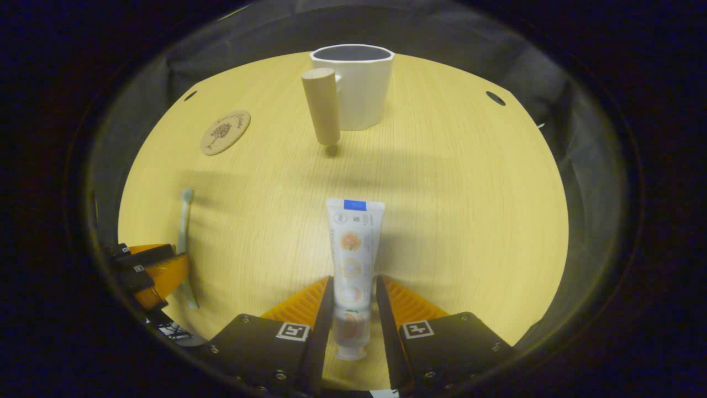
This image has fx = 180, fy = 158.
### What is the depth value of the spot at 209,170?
The depth is 17.7 centimeters.

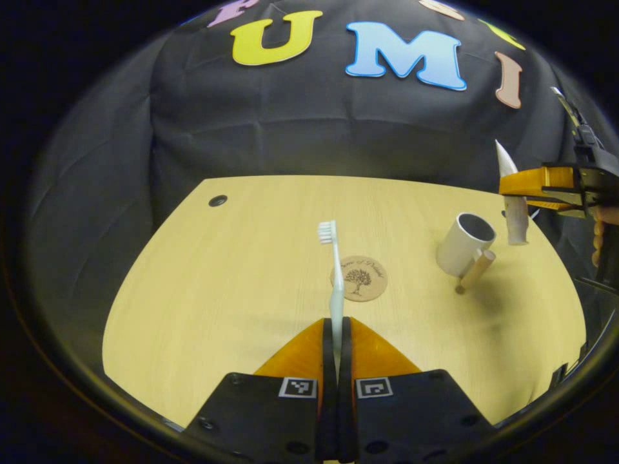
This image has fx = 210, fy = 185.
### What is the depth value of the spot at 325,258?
The depth is 38.1 centimeters.

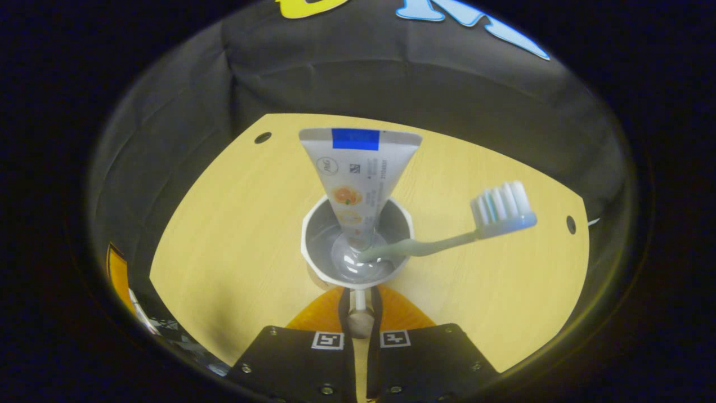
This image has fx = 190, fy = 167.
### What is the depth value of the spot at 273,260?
The depth is 24.5 centimeters.

